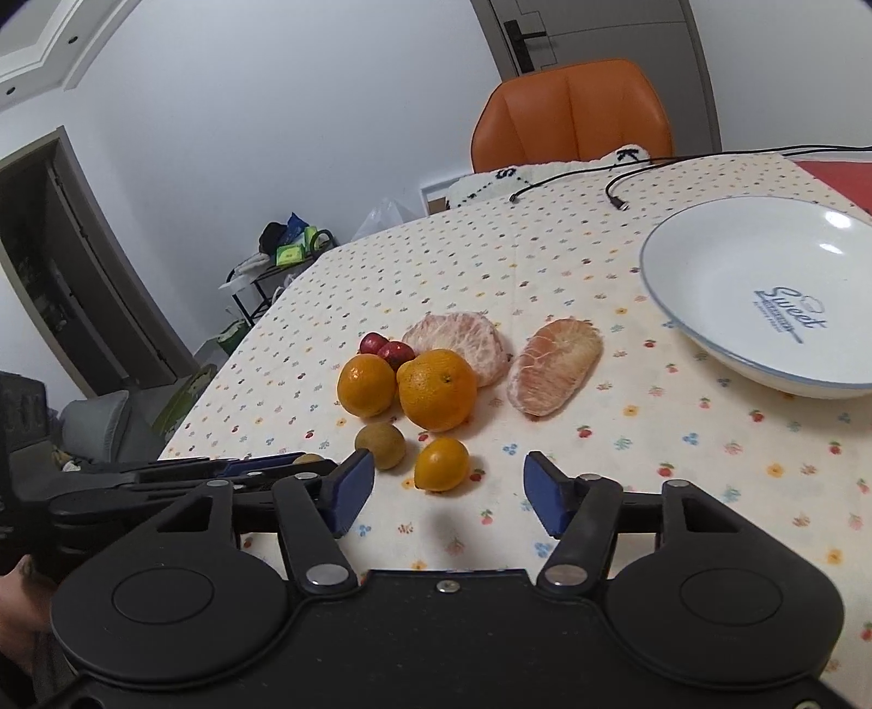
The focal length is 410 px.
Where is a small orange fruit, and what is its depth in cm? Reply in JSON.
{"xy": [368, 380], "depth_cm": 23.5}
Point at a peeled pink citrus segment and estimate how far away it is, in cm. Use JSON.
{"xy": [555, 360], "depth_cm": 21.0}
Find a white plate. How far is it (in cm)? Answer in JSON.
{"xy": [767, 281], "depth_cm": 20.4}
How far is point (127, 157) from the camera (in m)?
1.640
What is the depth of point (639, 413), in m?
0.182
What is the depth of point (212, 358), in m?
2.466
